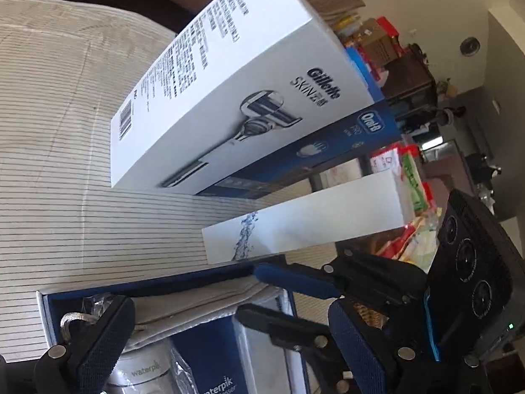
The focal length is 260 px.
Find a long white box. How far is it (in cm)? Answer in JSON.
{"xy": [305, 217], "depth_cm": 19.7}
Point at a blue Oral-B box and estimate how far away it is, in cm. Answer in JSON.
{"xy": [323, 147], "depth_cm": 22.2}
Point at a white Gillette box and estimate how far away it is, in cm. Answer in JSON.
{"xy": [238, 90], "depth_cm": 12.8}
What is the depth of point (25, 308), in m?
0.139
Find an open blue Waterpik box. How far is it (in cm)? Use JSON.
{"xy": [162, 281], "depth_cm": 14.0}
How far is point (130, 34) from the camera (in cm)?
27.2
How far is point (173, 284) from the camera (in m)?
0.145
